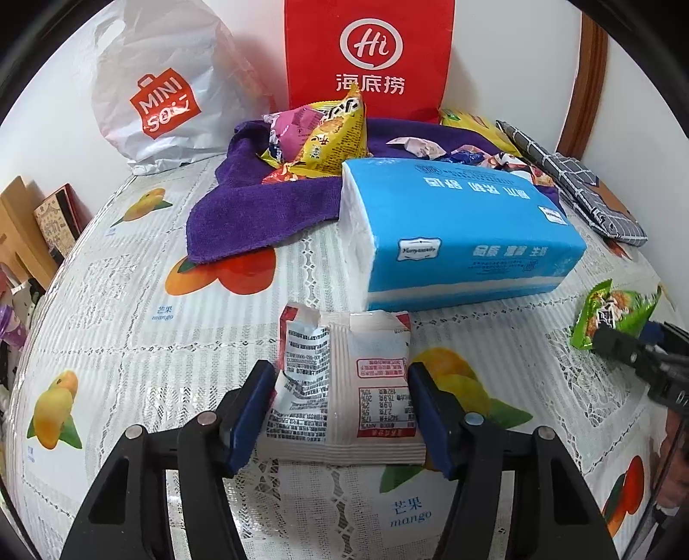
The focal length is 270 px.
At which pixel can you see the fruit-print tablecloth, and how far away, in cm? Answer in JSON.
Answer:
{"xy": [129, 345], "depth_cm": 12.5}

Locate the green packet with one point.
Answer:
(616, 315)

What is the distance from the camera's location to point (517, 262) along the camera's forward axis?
118 millimetres

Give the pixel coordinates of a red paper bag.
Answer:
(370, 56)

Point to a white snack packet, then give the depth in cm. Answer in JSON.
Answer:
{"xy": [345, 388], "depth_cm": 10.1}

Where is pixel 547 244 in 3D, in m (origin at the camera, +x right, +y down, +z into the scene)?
(0.114, -0.030, 0.110)

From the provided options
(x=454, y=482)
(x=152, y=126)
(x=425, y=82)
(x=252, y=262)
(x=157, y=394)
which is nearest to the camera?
(x=454, y=482)

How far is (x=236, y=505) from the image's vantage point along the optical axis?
0.078 meters

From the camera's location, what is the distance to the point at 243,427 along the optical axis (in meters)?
0.073

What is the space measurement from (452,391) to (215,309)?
0.138 meters

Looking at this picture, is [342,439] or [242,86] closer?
[342,439]

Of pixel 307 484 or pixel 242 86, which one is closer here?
pixel 307 484

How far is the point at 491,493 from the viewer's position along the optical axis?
4.3cm

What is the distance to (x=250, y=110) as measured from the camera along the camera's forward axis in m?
0.276

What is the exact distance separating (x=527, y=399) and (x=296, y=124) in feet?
0.902

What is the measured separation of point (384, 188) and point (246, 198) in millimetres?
94

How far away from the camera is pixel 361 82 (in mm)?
270

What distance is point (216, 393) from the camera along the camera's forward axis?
11.3cm

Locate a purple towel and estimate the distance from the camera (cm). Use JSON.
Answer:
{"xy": [259, 207], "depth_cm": 16.2}

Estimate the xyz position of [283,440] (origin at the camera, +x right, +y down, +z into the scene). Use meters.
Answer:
(-0.022, 0.056, 0.092)

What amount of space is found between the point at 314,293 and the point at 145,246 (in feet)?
0.543

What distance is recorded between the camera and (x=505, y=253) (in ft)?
0.365

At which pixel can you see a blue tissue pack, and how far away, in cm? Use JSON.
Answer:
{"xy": [452, 233], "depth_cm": 10.4}
